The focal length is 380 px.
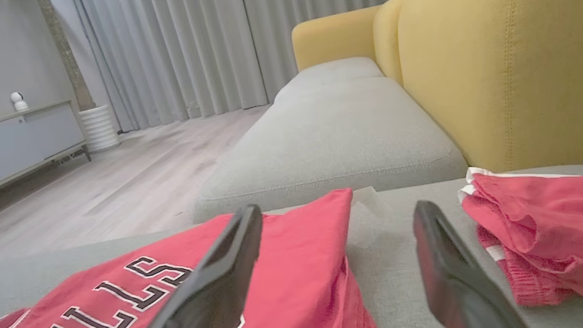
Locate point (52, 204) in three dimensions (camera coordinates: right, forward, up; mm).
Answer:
(-1338, 2238, -232)

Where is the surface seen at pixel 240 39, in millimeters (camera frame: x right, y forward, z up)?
(-488, 3824, 1216)

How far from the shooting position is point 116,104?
4.21 meters

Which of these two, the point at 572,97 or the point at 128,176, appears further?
the point at 128,176

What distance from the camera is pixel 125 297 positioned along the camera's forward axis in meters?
0.34

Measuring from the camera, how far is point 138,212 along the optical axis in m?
1.77

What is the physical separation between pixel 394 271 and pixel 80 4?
14.681 feet

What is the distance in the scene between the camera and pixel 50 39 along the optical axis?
3463 mm

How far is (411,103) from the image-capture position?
107.1cm

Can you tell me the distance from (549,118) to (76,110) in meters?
3.56

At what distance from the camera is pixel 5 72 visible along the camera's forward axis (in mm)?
2982

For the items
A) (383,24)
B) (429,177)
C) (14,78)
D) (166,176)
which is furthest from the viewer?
(14,78)

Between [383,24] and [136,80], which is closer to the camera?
[383,24]

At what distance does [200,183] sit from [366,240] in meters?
1.67

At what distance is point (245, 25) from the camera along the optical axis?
377.9cm

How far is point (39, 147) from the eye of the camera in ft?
8.89

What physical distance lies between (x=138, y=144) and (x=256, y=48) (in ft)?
4.72

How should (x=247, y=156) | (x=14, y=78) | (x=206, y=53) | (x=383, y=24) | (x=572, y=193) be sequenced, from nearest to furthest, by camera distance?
(x=572, y=193) < (x=247, y=156) < (x=383, y=24) < (x=14, y=78) < (x=206, y=53)

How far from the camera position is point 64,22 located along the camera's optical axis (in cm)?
368.0

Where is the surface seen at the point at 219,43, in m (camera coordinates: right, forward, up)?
(-0.693, 3.865, 1.185)

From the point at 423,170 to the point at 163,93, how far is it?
3840 millimetres

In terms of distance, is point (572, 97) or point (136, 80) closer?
point (572, 97)

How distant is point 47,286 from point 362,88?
115.8 centimetres
